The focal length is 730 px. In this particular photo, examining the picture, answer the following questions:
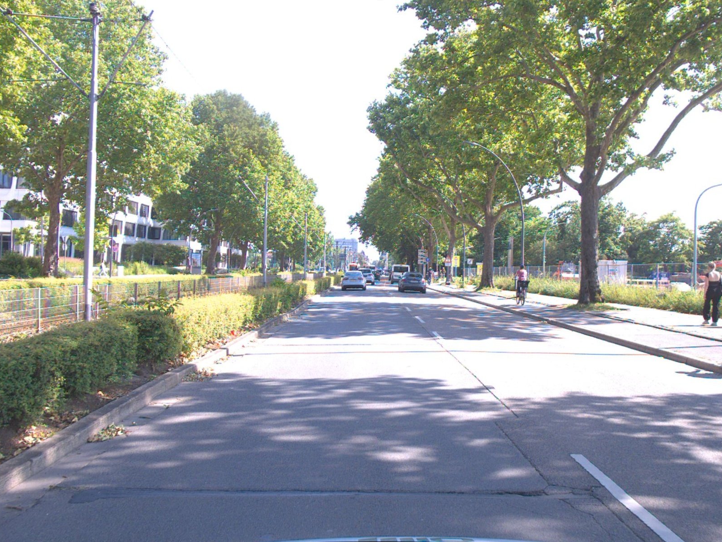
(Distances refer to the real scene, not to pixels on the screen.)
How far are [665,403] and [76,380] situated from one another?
6.83 m

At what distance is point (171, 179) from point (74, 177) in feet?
30.8

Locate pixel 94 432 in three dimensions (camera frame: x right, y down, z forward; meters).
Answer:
(-2.43, 1.40, 6.68)

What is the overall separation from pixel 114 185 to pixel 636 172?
39457 millimetres

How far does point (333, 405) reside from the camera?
27.7 ft

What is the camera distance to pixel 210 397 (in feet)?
29.4

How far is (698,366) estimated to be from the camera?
13167 millimetres

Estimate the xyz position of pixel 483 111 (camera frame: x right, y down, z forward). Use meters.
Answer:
(5.81, -7.21, 34.40)

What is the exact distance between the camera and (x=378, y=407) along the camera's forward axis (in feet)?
27.1

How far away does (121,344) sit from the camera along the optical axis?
8.19 m

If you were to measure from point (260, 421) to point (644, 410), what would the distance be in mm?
4392

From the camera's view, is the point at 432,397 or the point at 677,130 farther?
the point at 677,130

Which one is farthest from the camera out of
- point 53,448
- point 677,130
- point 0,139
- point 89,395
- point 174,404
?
point 0,139

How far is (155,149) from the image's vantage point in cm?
5385

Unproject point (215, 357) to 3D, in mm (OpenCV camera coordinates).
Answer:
(-2420, 1373, 12158)

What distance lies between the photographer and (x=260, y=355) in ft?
44.6

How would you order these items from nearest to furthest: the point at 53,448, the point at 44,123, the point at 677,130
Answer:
the point at 53,448 < the point at 677,130 < the point at 44,123

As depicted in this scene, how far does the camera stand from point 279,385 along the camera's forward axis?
32.3 feet

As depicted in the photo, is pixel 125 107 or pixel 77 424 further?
pixel 125 107

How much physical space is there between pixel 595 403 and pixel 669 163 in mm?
20426

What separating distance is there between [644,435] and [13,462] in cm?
558

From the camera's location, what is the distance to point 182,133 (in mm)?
54675

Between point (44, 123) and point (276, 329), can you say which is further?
point (44, 123)
